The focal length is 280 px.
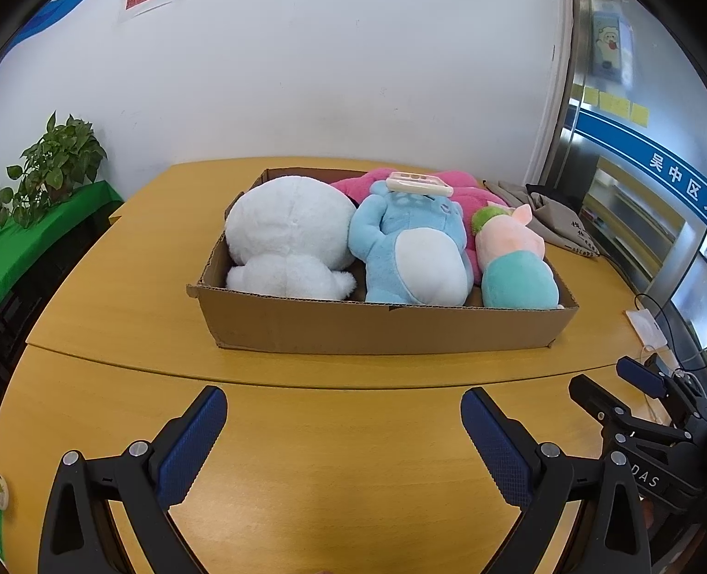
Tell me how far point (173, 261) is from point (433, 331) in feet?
1.295

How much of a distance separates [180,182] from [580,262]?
111.5cm

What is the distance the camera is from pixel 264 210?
27.3cm

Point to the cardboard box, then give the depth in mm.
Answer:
(376, 329), 263 mm

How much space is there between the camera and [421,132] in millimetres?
816

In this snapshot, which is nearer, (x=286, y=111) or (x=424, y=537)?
(x=424, y=537)

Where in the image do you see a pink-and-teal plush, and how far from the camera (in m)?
[514, 264], 0.304 m

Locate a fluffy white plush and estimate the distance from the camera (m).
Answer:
(288, 237), 0.273 m

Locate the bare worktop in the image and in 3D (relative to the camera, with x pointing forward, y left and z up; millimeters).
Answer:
[348,449], at (220, 3, -142)

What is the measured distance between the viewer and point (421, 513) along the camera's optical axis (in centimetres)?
17.7

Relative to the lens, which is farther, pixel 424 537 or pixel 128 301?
pixel 128 301

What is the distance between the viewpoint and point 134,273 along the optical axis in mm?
357

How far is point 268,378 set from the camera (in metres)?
0.264

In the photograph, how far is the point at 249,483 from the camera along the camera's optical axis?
0.183 metres

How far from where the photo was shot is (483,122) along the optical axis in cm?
78.4

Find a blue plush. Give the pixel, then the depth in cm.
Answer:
(413,246), 28.0 cm

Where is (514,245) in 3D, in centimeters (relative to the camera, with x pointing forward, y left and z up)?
(31.6, -20.4, 5.6)

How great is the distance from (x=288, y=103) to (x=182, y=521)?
964mm

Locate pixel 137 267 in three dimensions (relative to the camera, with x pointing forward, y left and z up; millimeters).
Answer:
(369, 356, 39)

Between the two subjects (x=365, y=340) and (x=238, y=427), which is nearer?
(x=238, y=427)

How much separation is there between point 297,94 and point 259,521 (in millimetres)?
960

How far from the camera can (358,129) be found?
2.644ft
